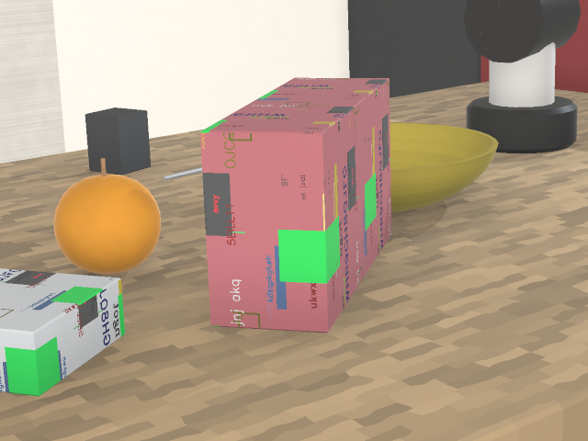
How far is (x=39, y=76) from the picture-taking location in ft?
6.525

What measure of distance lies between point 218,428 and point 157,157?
0.541 metres

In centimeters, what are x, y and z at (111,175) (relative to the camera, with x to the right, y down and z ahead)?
(-10.2, -2.5, 65.9)

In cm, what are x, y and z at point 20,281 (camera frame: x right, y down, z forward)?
(-13.0, 2.9, 56.1)

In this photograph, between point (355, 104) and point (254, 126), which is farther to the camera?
point (355, 104)

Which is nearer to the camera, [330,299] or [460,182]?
[330,299]

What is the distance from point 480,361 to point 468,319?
0.181 ft

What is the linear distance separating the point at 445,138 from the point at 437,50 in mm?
3362

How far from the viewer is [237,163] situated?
0.551m

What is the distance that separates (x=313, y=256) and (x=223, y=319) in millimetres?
57

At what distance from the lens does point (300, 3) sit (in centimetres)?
446.3

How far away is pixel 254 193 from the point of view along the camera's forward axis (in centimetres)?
55.2

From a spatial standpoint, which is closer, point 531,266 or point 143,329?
point 143,329

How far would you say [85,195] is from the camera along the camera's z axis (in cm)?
64.3

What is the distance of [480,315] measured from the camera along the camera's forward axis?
57.8 centimetres

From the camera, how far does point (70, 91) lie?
13.283 feet

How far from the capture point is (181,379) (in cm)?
51.2
